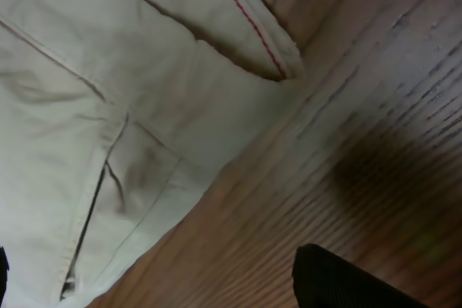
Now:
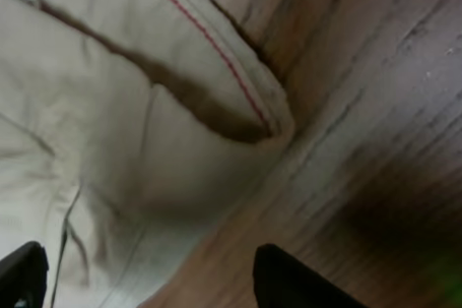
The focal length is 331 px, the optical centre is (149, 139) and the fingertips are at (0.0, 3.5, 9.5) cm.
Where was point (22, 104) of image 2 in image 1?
[80, 55]
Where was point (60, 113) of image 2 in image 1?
[113, 63]
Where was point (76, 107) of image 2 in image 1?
[127, 58]
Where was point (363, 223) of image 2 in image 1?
[351, 177]
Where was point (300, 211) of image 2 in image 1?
[303, 167]
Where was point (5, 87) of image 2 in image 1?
[66, 40]
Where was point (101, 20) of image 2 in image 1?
out of view
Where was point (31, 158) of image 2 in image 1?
[83, 101]
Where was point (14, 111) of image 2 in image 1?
[73, 61]
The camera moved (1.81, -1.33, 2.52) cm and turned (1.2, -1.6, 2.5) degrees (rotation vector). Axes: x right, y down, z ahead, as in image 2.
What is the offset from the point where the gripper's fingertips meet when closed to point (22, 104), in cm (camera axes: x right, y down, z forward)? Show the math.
Same point in image 1: (80, 55)
Lens distortion: small
Without the rotation = (80, 55) rotated by (-1.2, 1.6, -2.5) degrees = (87, 66)
Disparity in x = 87 - 22 = 65 px
Pixels from centre = 87 - 149 = -62 px
Depth = (focal length * move right - pixels from centre * move ahead) / disparity = (331 * 1.81 - (-62) * 2.52) / 65 = (599.11 - (-156.24)) / 65 = 755.35 / 65 = 11.6 cm
Right of the camera = (x - centre x) * depth / focal length = (22 - 149) * 11.6 / 331 = -4.5 cm
Down from the camera = (y - centre y) * depth / focal length = (104 - 139) * 11.6 / 331 = -1.2 cm
From the fingertips = (right, down, depth) - fingertips = (-4.5, -1.2, 11.6) - (0.0, 3.5, 9.5) = (-4.5, -4.7, 2.1) cm
Between the fingers? no
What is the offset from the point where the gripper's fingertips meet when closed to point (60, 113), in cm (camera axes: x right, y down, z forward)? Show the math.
Same point in image 1: (113, 63)
Lens distortion: small
Without the rotation = (113, 63) rotated by (-1.2, 1.6, -2.5) degrees = (119, 72)
Disparity in x = 119 - 60 = 59 px
Pixels from centre = 119 - 149 = -30 px
Depth = (focal length * move right - pixels from centre * move ahead) / disparity = (331 * 1.81 - (-30) * 2.52) / 59 = (599.11 - (-75.6)) / 59 = 674.71 / 59 = 11.4 cm
Right of the camera = (x - centre x) * depth / focal length = (60 - 149) * 11.4 / 331 = -3.1 cm
Down from the camera = (y - centre y) * depth / focal length = (113 - 139) * 11.4 / 331 = -0.9 cm
From the fingertips = (right, down, depth) - fingertips = (-3.1, -0.9, 11.4) - (0.0, 3.5, 9.5) = (-3.1, -4.4, 1.9) cm
Between the fingers? no
